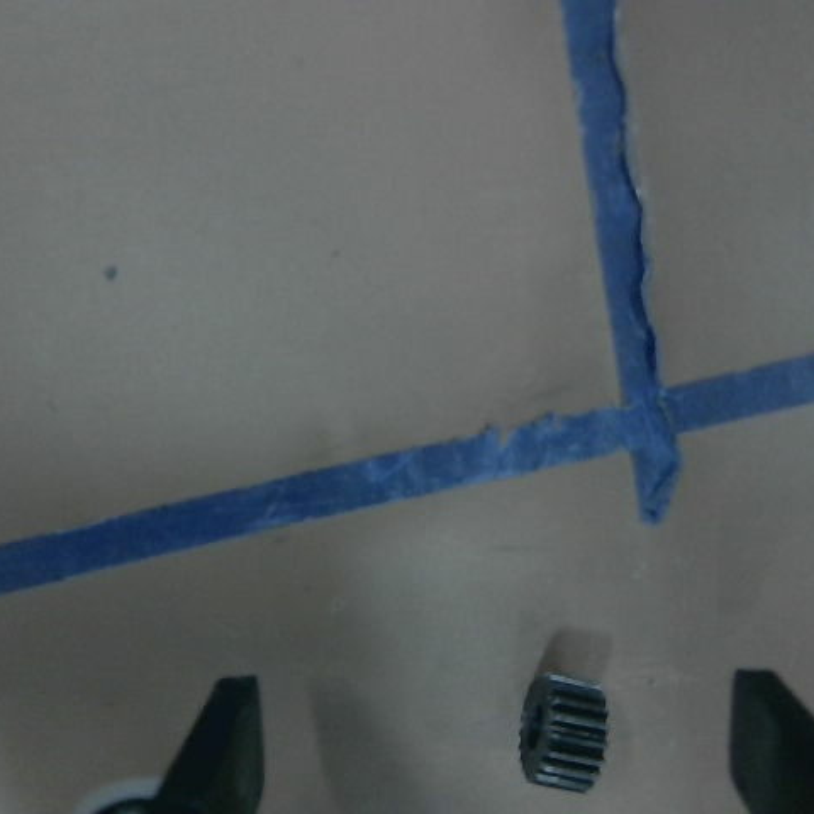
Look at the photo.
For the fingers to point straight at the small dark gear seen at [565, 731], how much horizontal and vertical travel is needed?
Right by 1.5 centimetres and down by 0.8 centimetres
